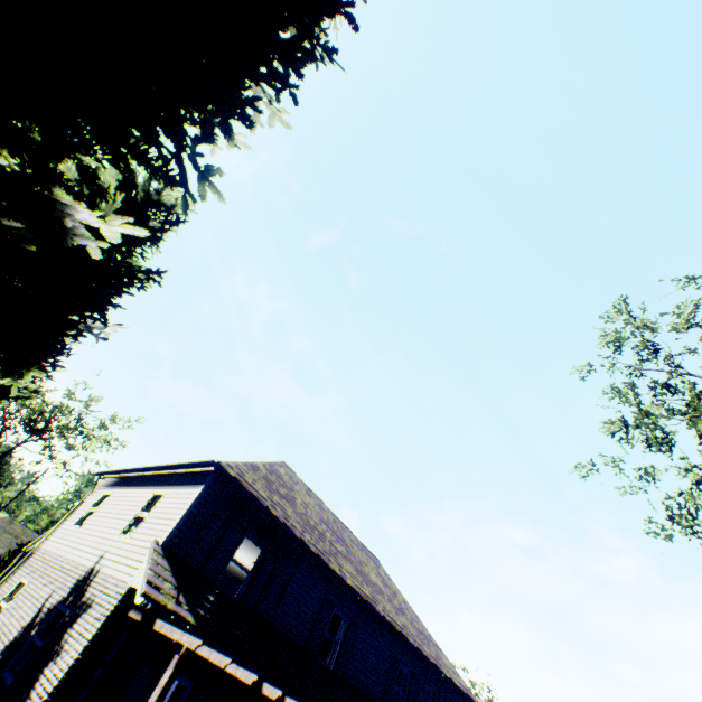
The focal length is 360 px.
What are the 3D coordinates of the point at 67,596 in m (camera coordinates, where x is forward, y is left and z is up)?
(10.20, 8.02, -6.95)

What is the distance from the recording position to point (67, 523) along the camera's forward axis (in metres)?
15.1

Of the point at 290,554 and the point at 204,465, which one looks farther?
the point at 290,554

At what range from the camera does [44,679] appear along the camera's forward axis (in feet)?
25.9

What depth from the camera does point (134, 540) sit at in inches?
416

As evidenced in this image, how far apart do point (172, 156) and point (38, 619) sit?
550 inches

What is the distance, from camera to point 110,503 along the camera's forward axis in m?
14.1

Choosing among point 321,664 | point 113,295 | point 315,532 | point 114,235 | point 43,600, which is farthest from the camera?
point 315,532

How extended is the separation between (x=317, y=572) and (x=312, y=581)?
1.06 ft

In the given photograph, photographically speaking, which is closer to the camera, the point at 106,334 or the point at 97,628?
the point at 106,334

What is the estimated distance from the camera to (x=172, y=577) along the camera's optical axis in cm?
909

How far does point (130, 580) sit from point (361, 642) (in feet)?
31.1

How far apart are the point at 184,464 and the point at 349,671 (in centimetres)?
984

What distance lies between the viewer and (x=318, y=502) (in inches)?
775

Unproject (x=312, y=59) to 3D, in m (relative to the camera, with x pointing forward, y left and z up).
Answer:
(2.41, 0.26, 1.96)

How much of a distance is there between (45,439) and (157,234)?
169ft

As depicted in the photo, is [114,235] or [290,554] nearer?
[114,235]

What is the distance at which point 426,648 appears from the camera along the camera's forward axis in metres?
17.1

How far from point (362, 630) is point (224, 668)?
29.3ft

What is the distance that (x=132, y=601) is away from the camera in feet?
28.9

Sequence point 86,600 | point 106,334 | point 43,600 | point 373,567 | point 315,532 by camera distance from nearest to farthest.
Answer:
1. point 106,334
2. point 86,600
3. point 43,600
4. point 315,532
5. point 373,567

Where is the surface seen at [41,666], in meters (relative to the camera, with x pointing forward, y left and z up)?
(8.28, 7.10, -7.26)

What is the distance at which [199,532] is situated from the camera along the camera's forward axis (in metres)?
10.4
